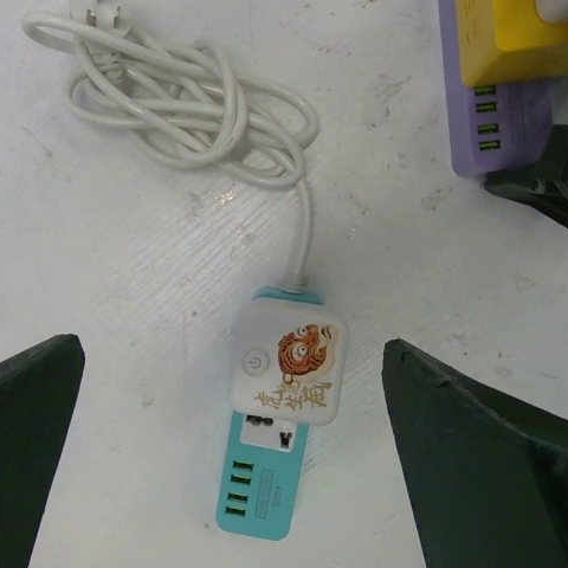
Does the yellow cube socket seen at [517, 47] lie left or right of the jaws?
right
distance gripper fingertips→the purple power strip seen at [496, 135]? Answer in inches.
9.1
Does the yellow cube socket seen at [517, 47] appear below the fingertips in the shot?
no
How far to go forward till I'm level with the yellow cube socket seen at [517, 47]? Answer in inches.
6.1
